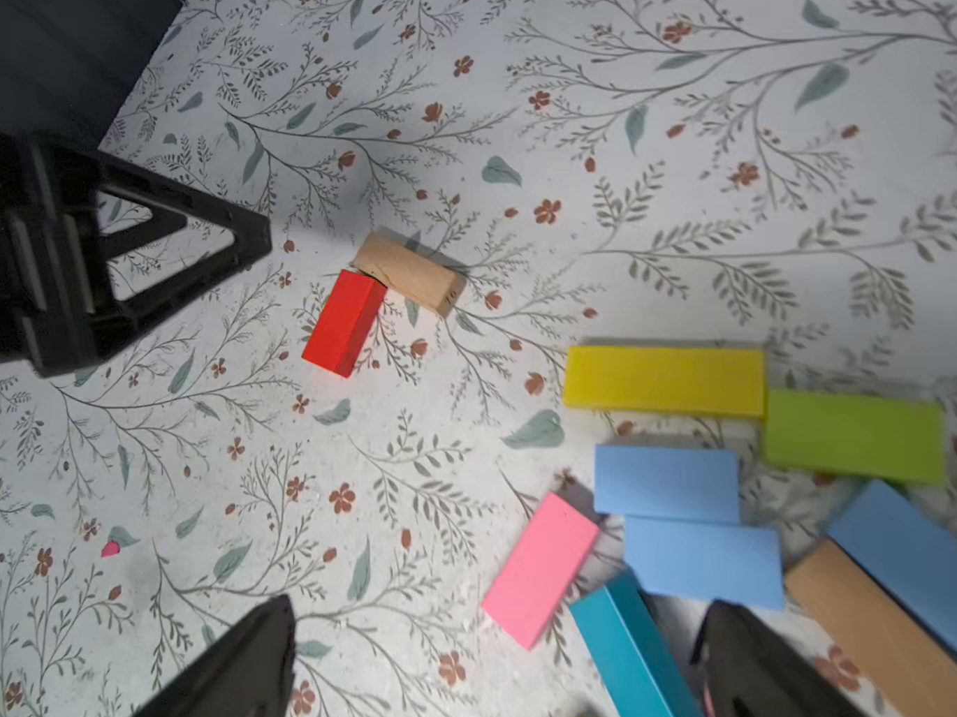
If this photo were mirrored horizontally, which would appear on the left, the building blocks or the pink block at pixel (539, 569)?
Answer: the building blocks
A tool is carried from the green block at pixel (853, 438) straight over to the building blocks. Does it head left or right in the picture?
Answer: left
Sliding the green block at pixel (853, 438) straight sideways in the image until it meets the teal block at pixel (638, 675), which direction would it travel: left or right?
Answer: left
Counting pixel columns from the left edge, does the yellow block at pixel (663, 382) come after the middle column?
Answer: yes
